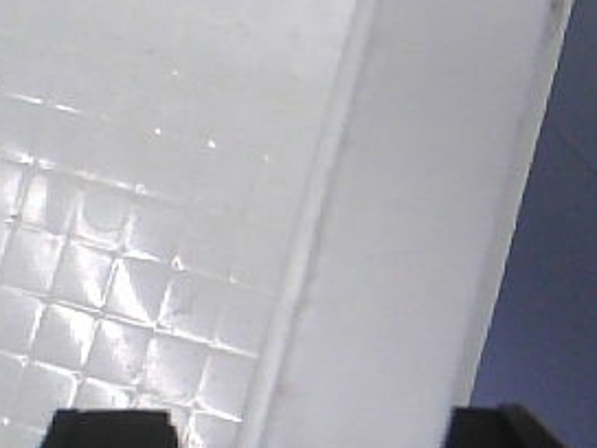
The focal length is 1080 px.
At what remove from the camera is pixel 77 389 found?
325 mm

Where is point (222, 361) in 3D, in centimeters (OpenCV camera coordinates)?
(-2.2, 4.0, 31.7)

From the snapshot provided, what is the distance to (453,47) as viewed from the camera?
0.085 m

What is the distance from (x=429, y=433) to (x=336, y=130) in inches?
0.94

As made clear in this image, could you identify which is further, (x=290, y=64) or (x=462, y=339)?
(x=290, y=64)

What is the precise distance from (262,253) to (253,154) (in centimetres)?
3.0

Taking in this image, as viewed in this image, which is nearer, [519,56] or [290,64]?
[519,56]

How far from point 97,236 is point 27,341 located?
38 mm

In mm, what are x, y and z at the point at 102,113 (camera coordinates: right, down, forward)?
(-60, -34, 332)

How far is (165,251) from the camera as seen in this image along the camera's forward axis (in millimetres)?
324

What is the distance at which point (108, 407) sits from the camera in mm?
322

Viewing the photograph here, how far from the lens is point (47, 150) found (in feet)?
1.098

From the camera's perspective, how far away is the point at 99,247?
0.328 metres

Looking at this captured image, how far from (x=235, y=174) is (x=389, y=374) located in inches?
9.68

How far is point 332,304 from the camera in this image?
0.267 ft

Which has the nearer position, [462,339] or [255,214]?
[462,339]

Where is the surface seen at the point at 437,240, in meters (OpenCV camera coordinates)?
(0.011, 0.001, 0.083)

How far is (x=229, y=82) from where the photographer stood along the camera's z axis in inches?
12.78

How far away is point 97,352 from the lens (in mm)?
325

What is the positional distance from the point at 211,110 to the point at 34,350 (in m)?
0.090
